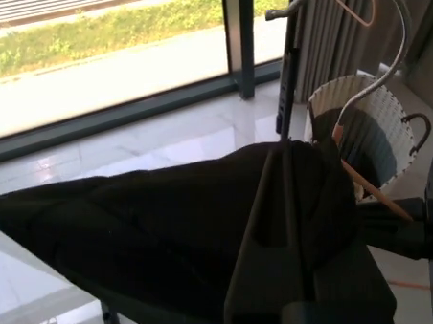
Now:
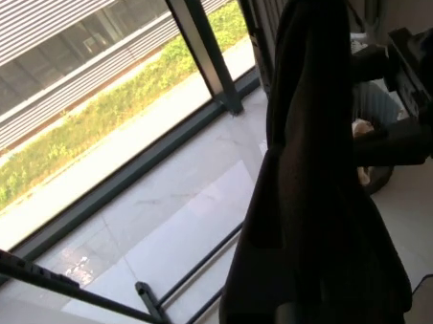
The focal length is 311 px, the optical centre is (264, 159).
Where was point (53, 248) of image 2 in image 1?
[23, 158]
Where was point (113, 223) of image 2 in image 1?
[87, 156]
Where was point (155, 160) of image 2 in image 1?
[151, 110]
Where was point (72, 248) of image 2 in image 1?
[41, 165]
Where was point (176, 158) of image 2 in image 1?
[172, 117]
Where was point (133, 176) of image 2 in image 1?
[123, 118]
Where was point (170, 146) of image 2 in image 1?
[169, 103]
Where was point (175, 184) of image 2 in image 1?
[161, 143]
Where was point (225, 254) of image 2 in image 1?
hidden
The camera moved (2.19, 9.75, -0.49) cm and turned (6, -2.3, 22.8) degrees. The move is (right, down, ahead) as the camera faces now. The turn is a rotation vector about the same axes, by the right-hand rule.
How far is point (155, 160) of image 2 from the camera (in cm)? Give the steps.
Same point in image 1: (151, 110)
Lens distortion: small
With the camera's turn undone = (151, 110) rotated by (-6, 2.3, -22.8) degrees = (161, 187)
Disparity in y = 187 - 160 = 27 px
Pixels from centre = 187 - 159 = 28 px
Depth = (focal length × move down - pixels from centre × move ahead) / disparity = (311 × 9.75 - 28 × (-0.49)) / 27 = (3032.25 - (-13.72)) / 27 = 3045.97 / 27 = 112.8 cm
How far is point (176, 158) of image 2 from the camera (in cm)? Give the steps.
Same point in image 1: (172, 117)
Lens distortion: small
With the camera's turn undone = (172, 117) rotated by (-6, 2.3, -22.8) degrees = (183, 185)
Disparity in y = 185 - 158 = 27 px
Pixels from centre = 185 - 159 = 26 px
Depth = (focal length × move down - pixels from centre × move ahead) / disparity = (311 × 9.75 - 26 × (-0.49)) / 27 = (3032.25 - (-12.74)) / 27 = 3044.99 / 27 = 112.8 cm
